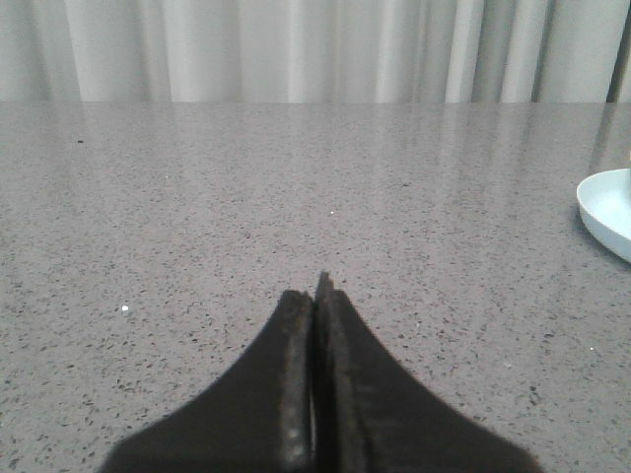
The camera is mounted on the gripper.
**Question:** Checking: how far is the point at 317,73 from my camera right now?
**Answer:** It's 735 mm away.

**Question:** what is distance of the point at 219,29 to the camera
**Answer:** Estimated at 706 mm.

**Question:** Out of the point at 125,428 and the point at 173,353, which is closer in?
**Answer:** Going with the point at 125,428.

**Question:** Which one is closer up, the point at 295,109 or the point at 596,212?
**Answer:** Pretty sure it's the point at 596,212.

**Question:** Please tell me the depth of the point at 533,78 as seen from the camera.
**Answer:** I'd estimate 742 mm.

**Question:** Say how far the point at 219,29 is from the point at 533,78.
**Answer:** About 478 mm, straight-line.

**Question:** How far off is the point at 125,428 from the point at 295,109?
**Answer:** Estimated: 553 mm.

